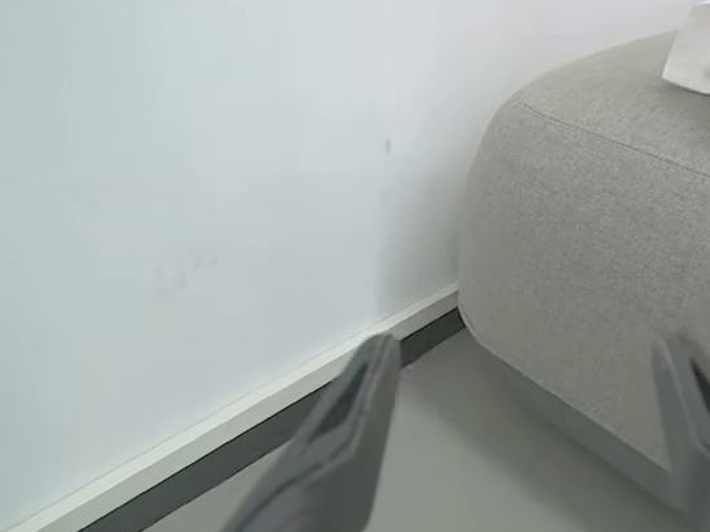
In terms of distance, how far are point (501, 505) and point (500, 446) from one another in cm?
6.3

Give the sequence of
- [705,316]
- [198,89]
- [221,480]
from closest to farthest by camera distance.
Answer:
[705,316] < [198,89] < [221,480]

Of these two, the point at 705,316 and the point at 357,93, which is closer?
the point at 705,316

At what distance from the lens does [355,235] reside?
0.61m

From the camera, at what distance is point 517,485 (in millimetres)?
553

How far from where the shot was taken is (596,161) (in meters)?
0.42

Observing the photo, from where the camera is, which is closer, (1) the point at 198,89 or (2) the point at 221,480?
(1) the point at 198,89

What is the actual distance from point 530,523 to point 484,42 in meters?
0.44

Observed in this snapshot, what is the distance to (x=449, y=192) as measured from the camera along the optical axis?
2.184 ft

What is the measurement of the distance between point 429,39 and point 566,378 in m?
0.31

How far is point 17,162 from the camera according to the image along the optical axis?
0.42 m

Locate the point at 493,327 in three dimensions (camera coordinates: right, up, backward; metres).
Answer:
(0.115, -0.053, -0.535)

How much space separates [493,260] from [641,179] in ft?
0.48

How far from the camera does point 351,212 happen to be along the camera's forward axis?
1.950 feet

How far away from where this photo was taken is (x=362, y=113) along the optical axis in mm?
555

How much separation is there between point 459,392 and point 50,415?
0.35 m

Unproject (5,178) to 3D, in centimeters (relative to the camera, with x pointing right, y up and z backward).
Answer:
(-19.1, 4.8, -41.7)

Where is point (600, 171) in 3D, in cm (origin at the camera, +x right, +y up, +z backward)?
(16.7, 6.6, -42.2)

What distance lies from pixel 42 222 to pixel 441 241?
370mm

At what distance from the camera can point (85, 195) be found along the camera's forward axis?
0.45 m

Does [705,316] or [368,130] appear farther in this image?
[368,130]

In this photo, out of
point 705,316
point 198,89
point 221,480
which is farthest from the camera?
point 221,480

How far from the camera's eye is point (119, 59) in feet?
1.39
